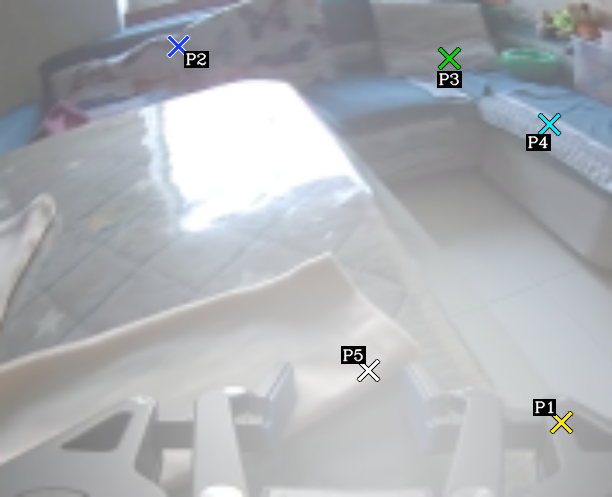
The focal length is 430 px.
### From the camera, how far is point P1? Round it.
7 cm

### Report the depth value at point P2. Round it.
163 cm

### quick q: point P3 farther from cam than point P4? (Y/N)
Y

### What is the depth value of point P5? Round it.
17 cm

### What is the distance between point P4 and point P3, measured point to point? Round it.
73 cm

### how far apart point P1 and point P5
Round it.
10 cm

